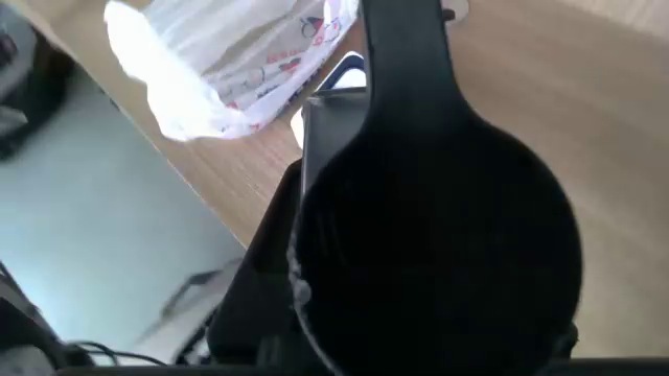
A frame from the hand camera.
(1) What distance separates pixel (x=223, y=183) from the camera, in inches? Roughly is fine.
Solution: The camera is 15 in from pixel (x=223, y=183).
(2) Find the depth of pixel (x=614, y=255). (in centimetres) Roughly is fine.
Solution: The camera is 32 cm from pixel (x=614, y=255).
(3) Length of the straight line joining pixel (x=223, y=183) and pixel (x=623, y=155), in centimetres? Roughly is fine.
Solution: 43 cm
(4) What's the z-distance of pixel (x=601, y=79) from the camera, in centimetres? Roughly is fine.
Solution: It's roughly 39 cm from the lens.
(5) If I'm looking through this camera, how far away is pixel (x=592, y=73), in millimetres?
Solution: 393 mm from the camera.
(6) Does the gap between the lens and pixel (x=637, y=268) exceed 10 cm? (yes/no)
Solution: Yes.
